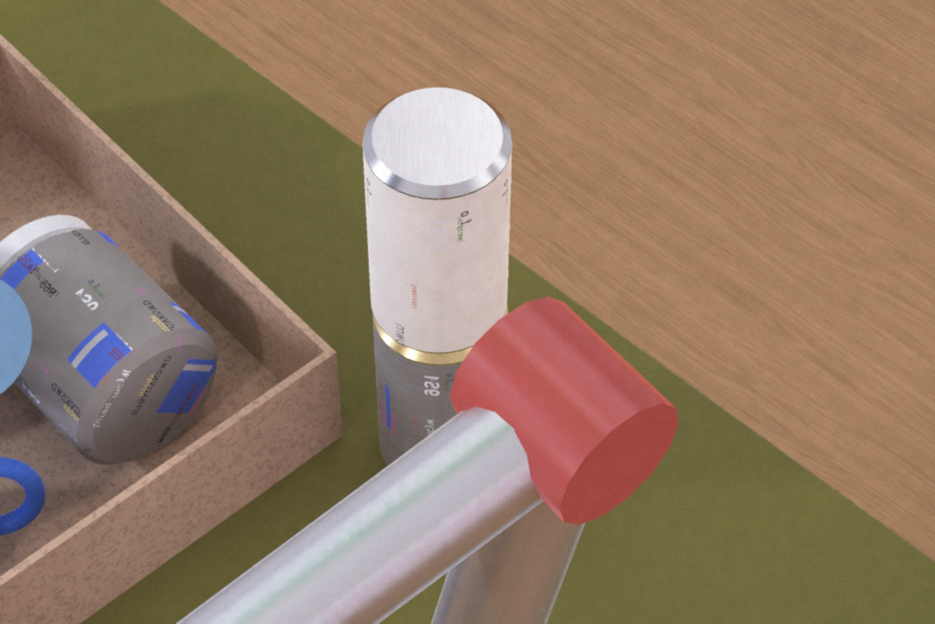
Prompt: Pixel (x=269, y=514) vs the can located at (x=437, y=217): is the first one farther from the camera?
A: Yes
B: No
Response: A

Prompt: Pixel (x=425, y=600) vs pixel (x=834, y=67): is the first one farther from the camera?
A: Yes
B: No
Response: B

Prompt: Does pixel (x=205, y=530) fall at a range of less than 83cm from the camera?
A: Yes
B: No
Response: B

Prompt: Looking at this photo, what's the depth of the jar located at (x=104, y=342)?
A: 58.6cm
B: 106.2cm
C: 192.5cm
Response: B

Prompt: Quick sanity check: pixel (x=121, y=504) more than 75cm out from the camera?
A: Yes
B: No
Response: A

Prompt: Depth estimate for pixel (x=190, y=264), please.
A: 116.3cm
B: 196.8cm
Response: A

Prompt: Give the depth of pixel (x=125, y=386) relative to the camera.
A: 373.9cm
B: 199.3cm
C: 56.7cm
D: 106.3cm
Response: D

